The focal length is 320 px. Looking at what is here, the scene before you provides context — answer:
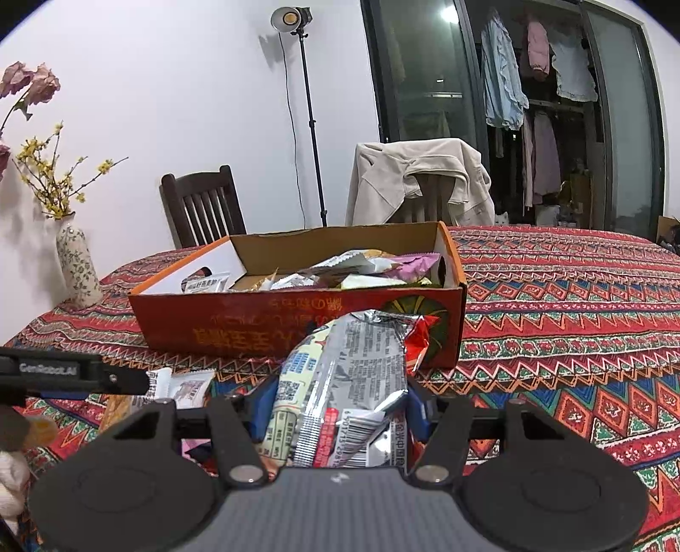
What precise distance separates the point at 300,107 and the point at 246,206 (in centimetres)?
77.0

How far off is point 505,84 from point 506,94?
9.2cm

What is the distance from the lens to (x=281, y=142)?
5.266 ft

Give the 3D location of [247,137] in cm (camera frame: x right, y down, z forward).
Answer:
(-43.9, -79.8, 129.5)

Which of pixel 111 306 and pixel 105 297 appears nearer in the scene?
pixel 111 306

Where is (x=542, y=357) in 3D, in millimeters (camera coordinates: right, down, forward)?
(171, 43, 226)

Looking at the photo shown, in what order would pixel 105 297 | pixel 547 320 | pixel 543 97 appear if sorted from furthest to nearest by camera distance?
pixel 543 97 → pixel 105 297 → pixel 547 320

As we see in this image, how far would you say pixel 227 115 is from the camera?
113.1cm

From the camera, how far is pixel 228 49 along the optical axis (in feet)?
3.462

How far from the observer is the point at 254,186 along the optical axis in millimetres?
1381

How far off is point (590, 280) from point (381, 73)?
73.78 inches

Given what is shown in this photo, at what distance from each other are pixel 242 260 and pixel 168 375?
0.290 m

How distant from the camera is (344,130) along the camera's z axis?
1678 mm

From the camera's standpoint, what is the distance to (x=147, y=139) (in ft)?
2.436

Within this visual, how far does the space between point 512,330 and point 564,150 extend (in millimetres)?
3729

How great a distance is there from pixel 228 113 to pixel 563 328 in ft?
4.689

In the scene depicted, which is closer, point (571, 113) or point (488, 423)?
point (488, 423)

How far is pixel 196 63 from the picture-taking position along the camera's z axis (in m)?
0.878

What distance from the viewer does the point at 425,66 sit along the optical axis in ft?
5.092

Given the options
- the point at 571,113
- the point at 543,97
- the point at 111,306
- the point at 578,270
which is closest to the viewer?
the point at 578,270

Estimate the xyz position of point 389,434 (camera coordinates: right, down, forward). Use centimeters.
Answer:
(1.8, 4.6, 10.7)

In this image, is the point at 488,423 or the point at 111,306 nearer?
the point at 488,423

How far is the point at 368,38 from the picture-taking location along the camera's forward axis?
1447 millimetres
